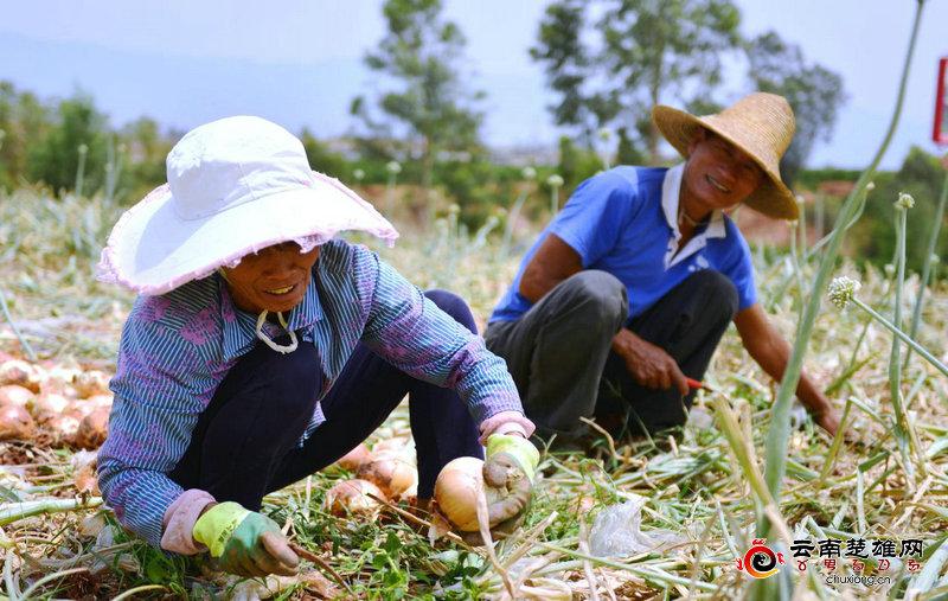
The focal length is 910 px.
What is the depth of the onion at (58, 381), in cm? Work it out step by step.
Opposite edges: (40, 391), (76, 391)
Actual span ≈ 8.7 cm
Span in pixels = 76 - 40 = 36 px
Distance from the camera = focal length · actual span / span in pixels = 910 · 8.7 / 36 = 219.9 cm
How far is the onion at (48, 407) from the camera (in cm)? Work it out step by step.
Opposite edges: (32, 402), (70, 402)
Actual span ≈ 8.1 cm
Span in pixels = 70 - 32 = 38 px
Distance from the camera = focal length · actual span / span in pixels = 910 · 8.1 / 38 = 194.0 cm
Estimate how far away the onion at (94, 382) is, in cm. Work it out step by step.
Opposite edges: (73, 383), (108, 383)
Actual span ≈ 8.2 cm
Span in pixels = 108 - 73 = 35 px
Distance from the camera = focal length · actual span / span in pixels = 910 · 8.2 / 35 = 213.2 cm
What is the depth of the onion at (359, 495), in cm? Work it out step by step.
Opposite edges: (324, 503), (387, 501)
Actual span ≈ 11.3 cm
Span in pixels = √((387 - 324)² + (503 - 501)²) = 63 px
Distance from the camera = focal length · actual span / span in pixels = 910 · 11.3 / 63 = 163.2 cm
